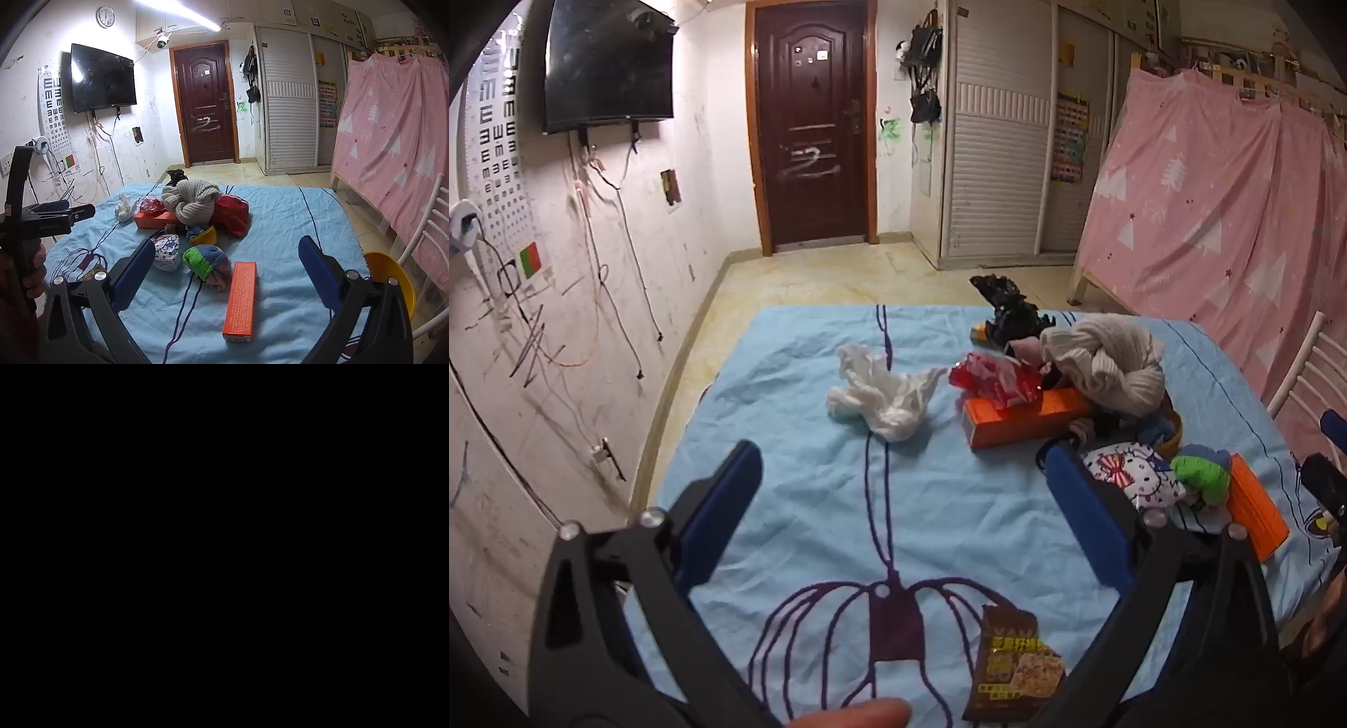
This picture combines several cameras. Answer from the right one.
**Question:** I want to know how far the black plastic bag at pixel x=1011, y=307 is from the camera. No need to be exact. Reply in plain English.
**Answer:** I'd say 267 millimeters.

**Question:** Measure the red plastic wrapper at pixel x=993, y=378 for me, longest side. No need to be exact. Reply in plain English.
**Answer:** 61 millimeters, roughly.

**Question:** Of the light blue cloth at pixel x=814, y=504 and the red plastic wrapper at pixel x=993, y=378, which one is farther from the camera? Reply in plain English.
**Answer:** Farther: the red plastic wrapper

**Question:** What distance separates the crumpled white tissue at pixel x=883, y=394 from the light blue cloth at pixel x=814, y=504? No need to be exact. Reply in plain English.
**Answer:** 85 millimeters

